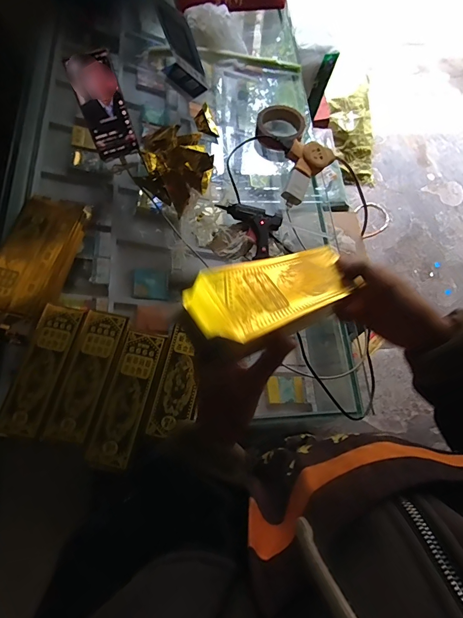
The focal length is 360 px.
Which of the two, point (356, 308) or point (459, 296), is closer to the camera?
point (356, 308)

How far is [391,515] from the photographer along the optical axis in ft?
0.71

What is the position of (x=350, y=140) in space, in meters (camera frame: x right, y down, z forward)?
(0.536, -0.757, 1.596)

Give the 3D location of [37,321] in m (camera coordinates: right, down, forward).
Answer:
(-0.296, 0.019, 0.543)

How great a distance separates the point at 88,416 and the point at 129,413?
54mm

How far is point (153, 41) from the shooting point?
0.94 metres

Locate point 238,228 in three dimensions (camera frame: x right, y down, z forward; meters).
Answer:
(0.012, -0.144, 0.640)

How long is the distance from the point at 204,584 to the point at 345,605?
0.11 meters

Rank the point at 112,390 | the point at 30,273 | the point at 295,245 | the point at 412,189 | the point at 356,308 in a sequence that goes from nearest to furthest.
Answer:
the point at 356,308 → the point at 112,390 → the point at 30,273 → the point at 295,245 → the point at 412,189

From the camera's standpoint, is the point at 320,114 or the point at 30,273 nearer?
the point at 30,273

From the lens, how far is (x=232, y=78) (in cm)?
97.8

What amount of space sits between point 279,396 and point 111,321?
368 mm

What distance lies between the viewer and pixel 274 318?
29.2 centimetres

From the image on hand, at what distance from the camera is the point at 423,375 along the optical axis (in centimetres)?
38.3

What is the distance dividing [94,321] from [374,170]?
161.8cm

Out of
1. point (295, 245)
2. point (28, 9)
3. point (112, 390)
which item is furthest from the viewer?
point (28, 9)

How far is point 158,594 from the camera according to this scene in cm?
23.6

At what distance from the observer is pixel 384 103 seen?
6.662 ft

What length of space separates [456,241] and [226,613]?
1.72 meters

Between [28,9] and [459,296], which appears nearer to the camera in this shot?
[28,9]

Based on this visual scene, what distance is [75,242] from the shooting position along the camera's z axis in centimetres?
60.8

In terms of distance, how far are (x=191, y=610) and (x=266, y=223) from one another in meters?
0.53

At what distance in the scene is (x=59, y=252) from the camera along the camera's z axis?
0.58 meters
